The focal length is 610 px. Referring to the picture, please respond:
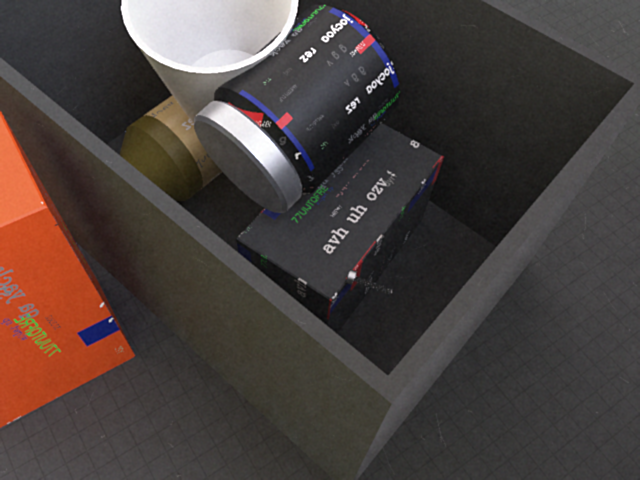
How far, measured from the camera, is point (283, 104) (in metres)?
0.295

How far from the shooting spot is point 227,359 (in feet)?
1.079

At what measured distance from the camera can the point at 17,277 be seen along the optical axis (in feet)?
0.853

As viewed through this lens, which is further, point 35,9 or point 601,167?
point 601,167

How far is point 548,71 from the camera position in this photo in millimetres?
308

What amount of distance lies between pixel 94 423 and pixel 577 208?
0.362m

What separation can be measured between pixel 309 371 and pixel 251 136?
0.119 m

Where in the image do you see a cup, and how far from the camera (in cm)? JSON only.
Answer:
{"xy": [205, 41], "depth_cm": 39.2}

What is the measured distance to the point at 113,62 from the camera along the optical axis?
417mm

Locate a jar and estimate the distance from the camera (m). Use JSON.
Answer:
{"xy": [300, 108], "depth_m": 0.297}

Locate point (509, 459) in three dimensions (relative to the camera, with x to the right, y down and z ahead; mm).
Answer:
(111, 128, 356)

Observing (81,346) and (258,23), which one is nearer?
(81,346)

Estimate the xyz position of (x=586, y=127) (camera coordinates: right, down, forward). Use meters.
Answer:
(0.137, -0.058, 0.314)

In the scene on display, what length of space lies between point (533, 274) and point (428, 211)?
0.085 m

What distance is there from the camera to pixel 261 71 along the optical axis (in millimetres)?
303

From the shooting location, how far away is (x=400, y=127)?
1.361 feet

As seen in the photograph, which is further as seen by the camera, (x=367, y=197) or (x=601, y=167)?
(x=601, y=167)

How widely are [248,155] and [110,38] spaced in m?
0.177

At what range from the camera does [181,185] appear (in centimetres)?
39.9
